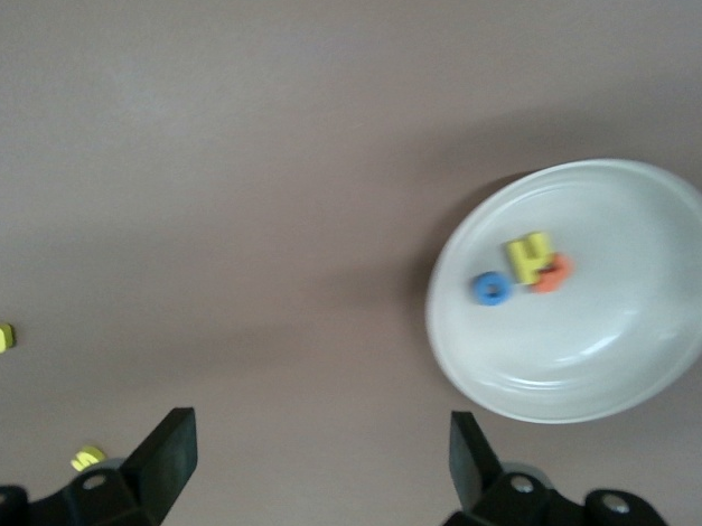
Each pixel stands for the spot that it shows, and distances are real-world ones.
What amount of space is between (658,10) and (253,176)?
27.4 centimetres

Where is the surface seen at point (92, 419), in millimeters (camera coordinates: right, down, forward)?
(-228, 138, 381)

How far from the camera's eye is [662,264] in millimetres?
301

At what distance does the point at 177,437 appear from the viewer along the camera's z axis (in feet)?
0.44

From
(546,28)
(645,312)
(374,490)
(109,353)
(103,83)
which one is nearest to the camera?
(546,28)

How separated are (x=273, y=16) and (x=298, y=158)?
0.289ft

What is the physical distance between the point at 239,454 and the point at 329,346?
0.462ft

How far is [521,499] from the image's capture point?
0.322ft

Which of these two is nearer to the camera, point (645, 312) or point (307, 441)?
point (645, 312)

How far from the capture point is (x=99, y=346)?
35.5cm

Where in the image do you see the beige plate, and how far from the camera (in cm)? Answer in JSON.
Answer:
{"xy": [621, 374], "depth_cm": 33.0}

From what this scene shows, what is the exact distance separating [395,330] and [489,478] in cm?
22.6

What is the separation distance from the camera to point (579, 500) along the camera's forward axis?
14.98 inches

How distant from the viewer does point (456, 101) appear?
0.918 ft

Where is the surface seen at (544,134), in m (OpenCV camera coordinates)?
(0.128, -0.085, 0.284)

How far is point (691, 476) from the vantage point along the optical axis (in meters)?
0.37

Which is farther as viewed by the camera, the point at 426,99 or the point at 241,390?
the point at 241,390

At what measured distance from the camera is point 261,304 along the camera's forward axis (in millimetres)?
336
